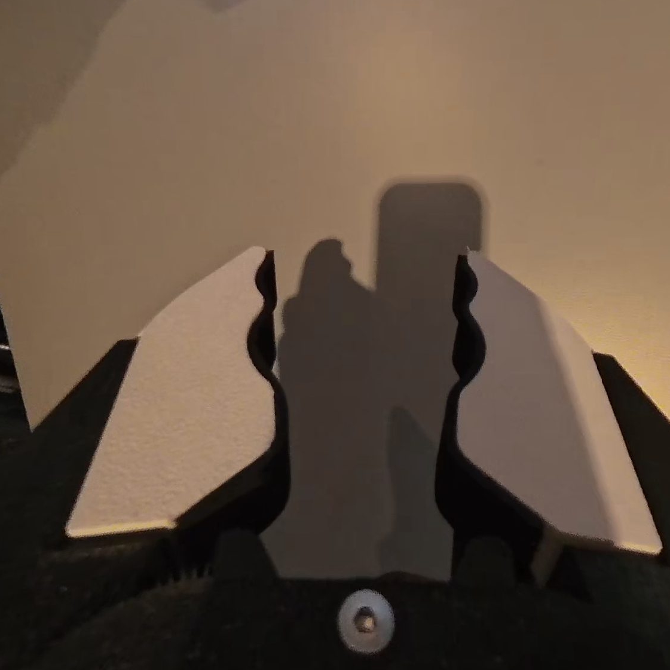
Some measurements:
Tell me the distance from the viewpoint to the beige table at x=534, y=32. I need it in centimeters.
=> It's about 20.0 cm away.
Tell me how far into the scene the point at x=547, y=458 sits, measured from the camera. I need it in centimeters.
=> Around 7.3 cm.
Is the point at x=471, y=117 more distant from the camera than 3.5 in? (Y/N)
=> Y.
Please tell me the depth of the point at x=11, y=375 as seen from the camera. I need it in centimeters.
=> It's about 33.5 cm away.
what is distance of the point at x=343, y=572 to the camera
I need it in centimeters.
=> Approximately 23.3 cm.
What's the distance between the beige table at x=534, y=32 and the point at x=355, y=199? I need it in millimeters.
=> Around 111 mm, point to point.
